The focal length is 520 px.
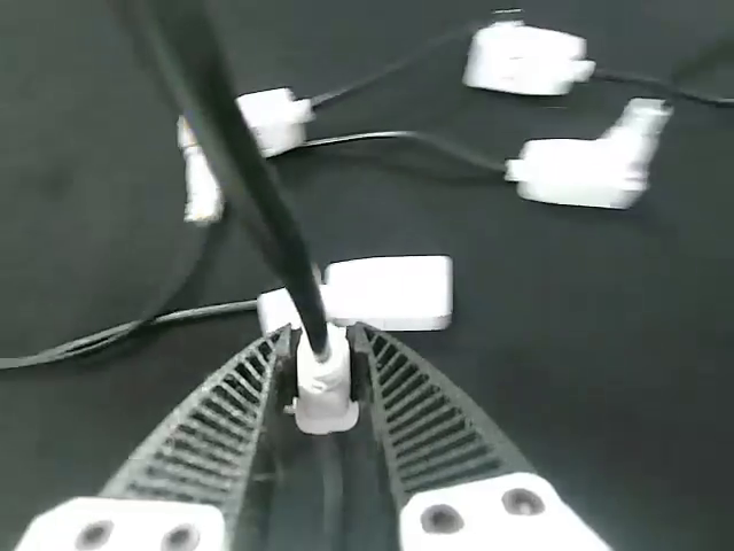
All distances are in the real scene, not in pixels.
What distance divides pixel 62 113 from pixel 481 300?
25.3 centimetres

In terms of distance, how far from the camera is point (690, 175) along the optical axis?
278mm

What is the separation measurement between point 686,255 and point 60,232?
1.014 feet

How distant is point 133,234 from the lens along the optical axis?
0.855 ft

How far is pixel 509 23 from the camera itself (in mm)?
286

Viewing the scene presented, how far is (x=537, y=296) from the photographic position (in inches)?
9.68

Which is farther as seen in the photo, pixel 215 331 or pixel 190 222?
pixel 190 222

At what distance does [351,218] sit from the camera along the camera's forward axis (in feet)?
0.87

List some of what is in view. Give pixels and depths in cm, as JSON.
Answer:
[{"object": "white socket block", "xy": [385, 294], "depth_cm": 22.5}, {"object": "small white plug", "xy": [321, 389], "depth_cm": 12.2}]

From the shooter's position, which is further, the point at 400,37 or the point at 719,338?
the point at 400,37

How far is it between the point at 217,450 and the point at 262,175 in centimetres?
5.2

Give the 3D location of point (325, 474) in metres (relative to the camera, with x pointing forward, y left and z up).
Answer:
(0.211, 0.014, -0.084)

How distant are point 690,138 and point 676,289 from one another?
0.320 ft

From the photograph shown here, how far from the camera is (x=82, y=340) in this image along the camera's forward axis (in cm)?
23.4

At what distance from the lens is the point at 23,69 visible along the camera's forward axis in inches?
12.27

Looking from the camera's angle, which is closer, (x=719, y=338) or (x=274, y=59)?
(x=719, y=338)

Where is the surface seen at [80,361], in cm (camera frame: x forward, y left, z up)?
(23.2, 12.4, -4.2)

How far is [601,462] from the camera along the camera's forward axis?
0.21 metres
